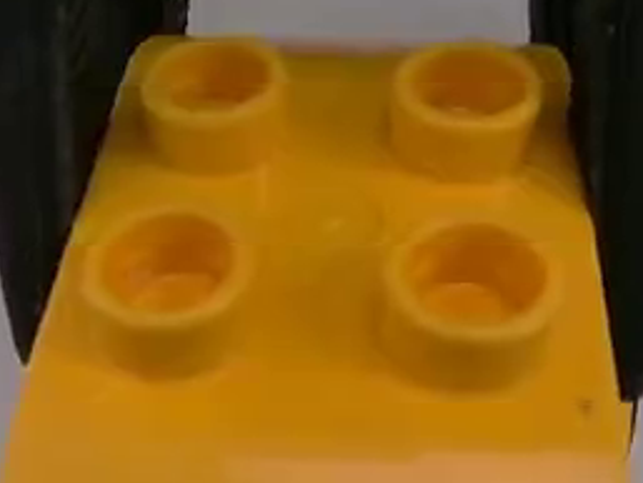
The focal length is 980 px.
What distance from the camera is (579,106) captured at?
6.4cm

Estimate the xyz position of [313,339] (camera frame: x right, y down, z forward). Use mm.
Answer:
(0, 6, 54)

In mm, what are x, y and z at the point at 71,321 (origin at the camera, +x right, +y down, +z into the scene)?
(-14, 5, 56)

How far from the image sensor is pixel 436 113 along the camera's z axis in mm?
64

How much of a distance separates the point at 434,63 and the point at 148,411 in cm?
3.2

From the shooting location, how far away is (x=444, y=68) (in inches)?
2.70

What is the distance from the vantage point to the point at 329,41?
16.9 centimetres

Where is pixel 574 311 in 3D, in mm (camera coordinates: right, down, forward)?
(15, 4, 57)

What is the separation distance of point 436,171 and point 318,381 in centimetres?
1.8

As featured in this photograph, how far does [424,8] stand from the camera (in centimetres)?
17.5

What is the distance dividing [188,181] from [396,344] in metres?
0.02

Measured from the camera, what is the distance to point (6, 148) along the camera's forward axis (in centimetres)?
6.2

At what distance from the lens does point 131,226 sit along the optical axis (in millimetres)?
58

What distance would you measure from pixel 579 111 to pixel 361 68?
1.6 centimetres

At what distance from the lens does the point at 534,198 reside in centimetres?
6.2

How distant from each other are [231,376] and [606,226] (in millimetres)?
26

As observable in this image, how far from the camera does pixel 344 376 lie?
0.173 feet
